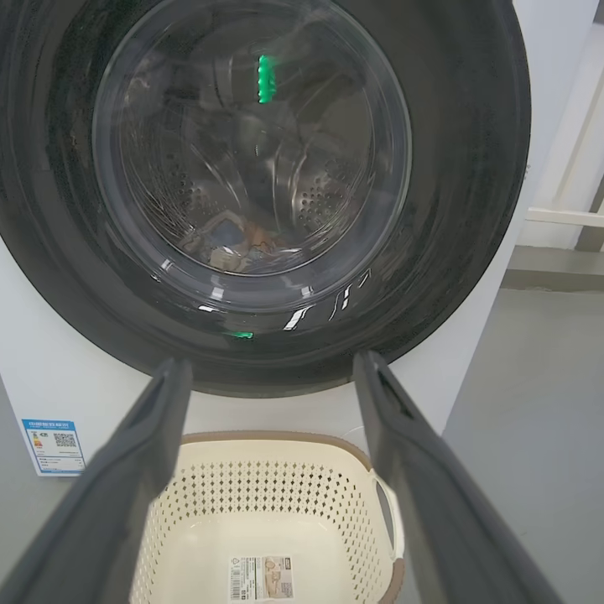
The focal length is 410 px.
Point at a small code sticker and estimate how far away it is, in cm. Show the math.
Pixel: (261, 573)
Edge pixels: (229, 580), (292, 578)
Size in pixels = sqrt((292 - 229)^2 + (580 - 578)^2) = 63 px
Physical size ≈ 7.4 cm
Depth = focal length * physical size / size in pixels = 410 * 7.4 / 63 = 48.2 cm
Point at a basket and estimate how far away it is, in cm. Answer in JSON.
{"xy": [268, 527], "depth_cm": 53.2}
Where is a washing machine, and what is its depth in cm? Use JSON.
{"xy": [235, 166], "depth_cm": 39.3}
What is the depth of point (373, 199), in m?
0.389
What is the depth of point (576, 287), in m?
1.328
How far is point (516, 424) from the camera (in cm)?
74.0
